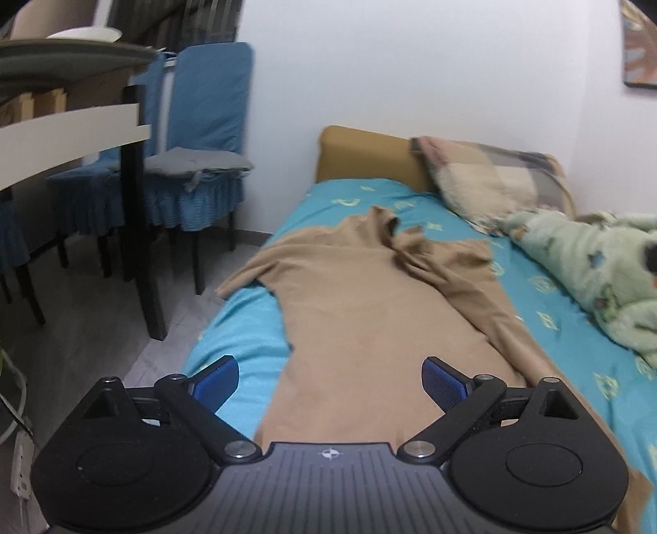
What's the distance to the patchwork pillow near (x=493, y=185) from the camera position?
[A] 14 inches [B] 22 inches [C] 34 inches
[C] 34 inches
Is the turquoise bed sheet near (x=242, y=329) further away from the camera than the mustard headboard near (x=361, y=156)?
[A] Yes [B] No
[B] No
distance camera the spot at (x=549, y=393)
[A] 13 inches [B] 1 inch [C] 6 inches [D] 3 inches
[D] 3 inches
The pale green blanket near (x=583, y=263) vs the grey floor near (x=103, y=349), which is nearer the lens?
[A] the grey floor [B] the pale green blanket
[B] the pale green blanket
